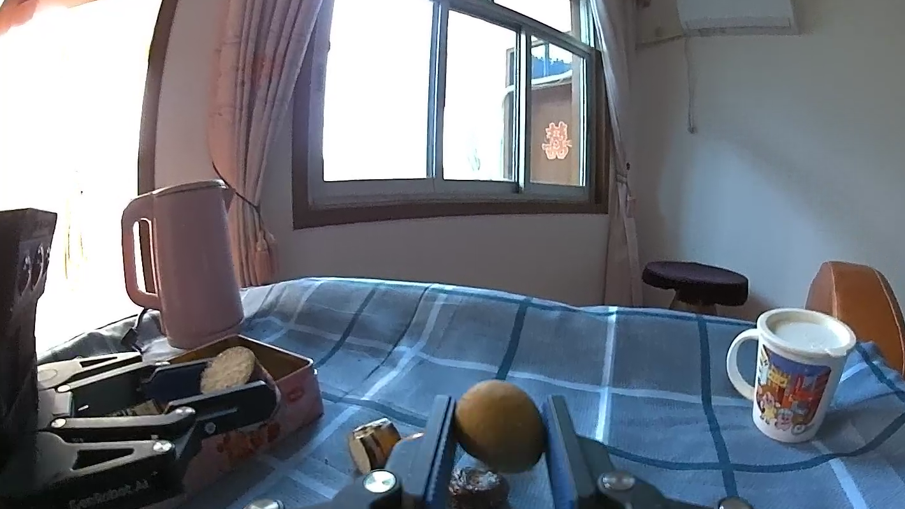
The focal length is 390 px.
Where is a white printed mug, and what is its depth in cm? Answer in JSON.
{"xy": [802, 345], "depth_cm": 24.7}
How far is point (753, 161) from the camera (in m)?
1.858
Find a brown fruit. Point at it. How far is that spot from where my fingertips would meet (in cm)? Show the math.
Where the fingertips would meet: pixel (498, 415), depth: about 12.9 cm
Brown fruit: pixel (498, 423), depth: about 10.3 cm
Ahead = object depth - fingertip depth = 10.3 - 12.9 = -2.6 cm
Right of the fingertips: about 0.0 cm
Down from the fingertips: about -0.5 cm
Total distance = sqrt(ahead^2 + right^2 + down^2) = sqrt((-2.6)^2 + 0.0^2 + (-0.5)^2) = 2.6 cm
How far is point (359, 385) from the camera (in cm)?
36.5
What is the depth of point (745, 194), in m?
1.956
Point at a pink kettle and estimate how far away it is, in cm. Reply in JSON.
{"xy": [197, 299], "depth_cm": 42.5}
